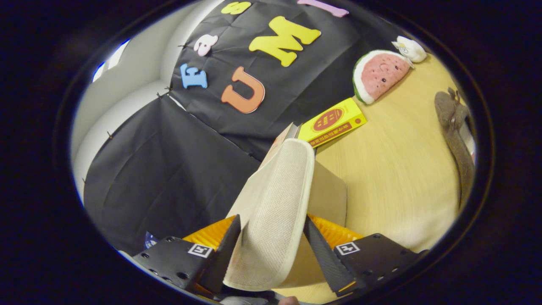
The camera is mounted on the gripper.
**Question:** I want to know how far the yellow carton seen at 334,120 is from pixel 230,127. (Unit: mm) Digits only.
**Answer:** 823

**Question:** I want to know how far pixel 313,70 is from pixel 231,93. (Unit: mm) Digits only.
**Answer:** 569

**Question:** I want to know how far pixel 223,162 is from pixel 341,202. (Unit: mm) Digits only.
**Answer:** 965

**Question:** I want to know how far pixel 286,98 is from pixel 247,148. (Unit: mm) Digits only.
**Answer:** 585

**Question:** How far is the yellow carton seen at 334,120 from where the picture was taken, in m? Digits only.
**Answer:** 0.431

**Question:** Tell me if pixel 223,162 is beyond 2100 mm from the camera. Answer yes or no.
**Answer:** no

